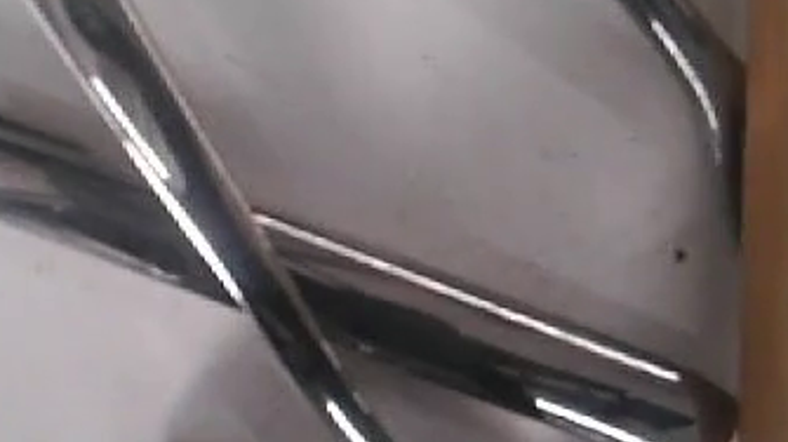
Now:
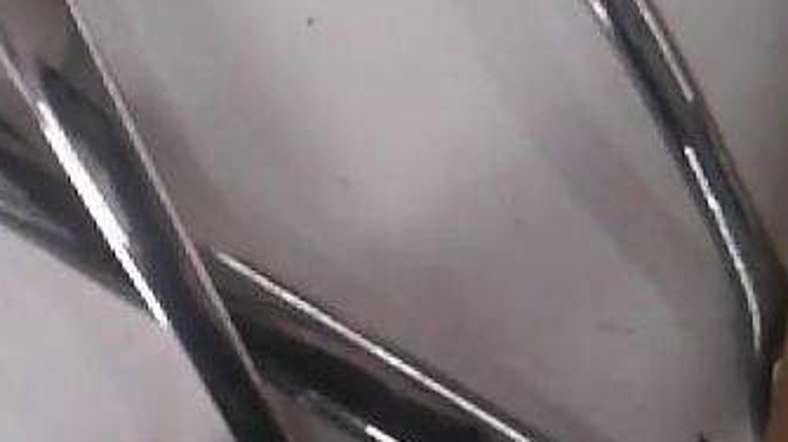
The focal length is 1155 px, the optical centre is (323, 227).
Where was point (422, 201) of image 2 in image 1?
[322, 59]
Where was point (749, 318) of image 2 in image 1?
[702, 113]
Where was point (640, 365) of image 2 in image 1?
[597, 189]
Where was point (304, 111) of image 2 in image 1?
out of view
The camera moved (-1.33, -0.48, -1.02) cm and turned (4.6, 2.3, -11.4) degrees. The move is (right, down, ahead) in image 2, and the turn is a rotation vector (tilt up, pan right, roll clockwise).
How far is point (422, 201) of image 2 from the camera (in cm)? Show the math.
Same point in image 1: (322, 59)
Lens distortion: small
Without the rotation = (322, 59) rotated by (-4.6, -2.3, 11.4) degrees = (300, 151)
Shift in x = 300 - 422 = -122 px
Pixels from centre = 300 - 323 = -23 px
Depth = (focal length × move right - pixels from centre × move ahead) / shift = (1155 × (-1.33) - (-23) × (-1.02)) / (-122) = (-1536.15 - 23.46) / (-122) = -1559.61 / (-122) = 12.8 cm
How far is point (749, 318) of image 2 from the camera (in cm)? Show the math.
Same point in image 1: (702, 113)
Lens distortion: small
Without the rotation = (702, 113) rotated by (-4.6, -2.3, 11.4) degrees = (656, 278)
Shift in x = 656 - 749 = -93 px
Pixels from centre = 656 - 323 = 333 px
Depth = (focal length × move right - pixels from centre × move ahead) / shift = (1155 × (-1.33) - 333 × (-1.02)) / (-93) = (-1536.15 - (-339.66)) / (-93) = -1196.49 / (-93) = 12.9 cm
